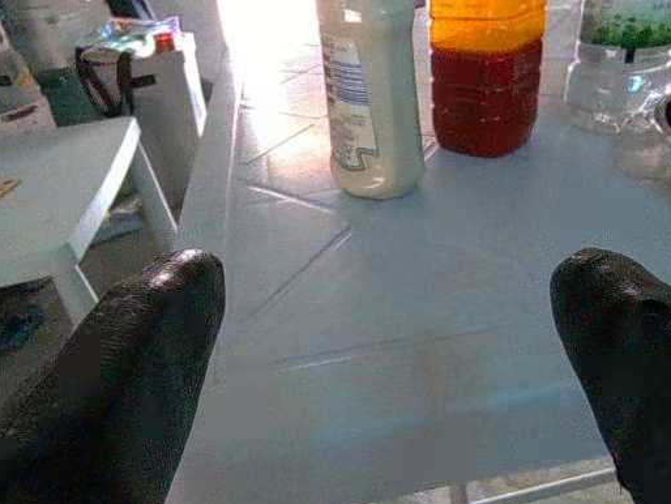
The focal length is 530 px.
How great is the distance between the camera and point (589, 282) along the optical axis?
0.09 m

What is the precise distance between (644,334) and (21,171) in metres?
1.31

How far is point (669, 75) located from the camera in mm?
301

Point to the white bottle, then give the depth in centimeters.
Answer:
(370, 69), 24.5 centimeters

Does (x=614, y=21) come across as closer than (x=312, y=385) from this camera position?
No

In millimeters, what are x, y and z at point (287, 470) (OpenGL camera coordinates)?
(-15, -71, -173)

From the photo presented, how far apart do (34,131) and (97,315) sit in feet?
4.99

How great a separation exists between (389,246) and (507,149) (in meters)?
0.11

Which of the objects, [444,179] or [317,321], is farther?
[444,179]

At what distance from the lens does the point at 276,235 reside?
27.5 centimetres

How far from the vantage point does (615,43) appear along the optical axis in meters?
0.31

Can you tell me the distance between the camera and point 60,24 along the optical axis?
56.30 inches

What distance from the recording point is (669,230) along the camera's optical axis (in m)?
0.23

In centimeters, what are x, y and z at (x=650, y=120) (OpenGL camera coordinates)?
(18.8, 7.9, -30.8)

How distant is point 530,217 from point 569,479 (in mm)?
667

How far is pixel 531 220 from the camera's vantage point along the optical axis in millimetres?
256

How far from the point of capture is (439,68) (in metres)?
0.31

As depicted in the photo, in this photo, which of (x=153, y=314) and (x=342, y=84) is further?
(x=342, y=84)
